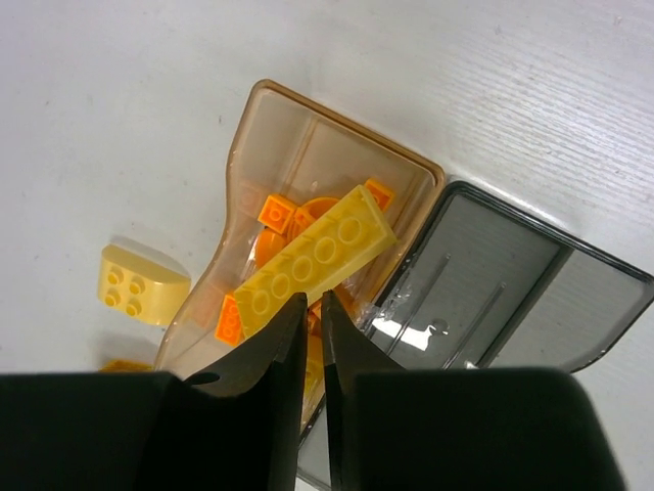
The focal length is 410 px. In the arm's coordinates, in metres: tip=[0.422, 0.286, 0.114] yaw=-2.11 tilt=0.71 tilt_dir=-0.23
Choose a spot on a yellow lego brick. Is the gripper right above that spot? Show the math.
Yellow lego brick: pixel (353, 232)
Where the gripper would land: (340, 272)
Error right in the image ≈ 0.006 m
Error up in the image ≈ 0.017 m
Image right, in the arm's axes = (cos(yaw), sin(yaw)) = (cos(-2.11), sin(-2.11)) = (-0.513, -0.858)
Image up, in the arm's axes = (-sin(yaw), cos(yaw)) = (0.858, -0.513)
Move = error right × image right + error up × image up = 0.006 × (-0.513, -0.858) + 0.017 × (0.858, -0.513) = (0.012, -0.014) m
Goal = tip + move = (0.422, 0.286) + (0.012, -0.014) = (0.434, 0.272) m
Length of the move = √(0.012² + (-0.014)²) = 0.018 m
Lined up (within 0.02 m)? 0.018 < 0.02, so yes
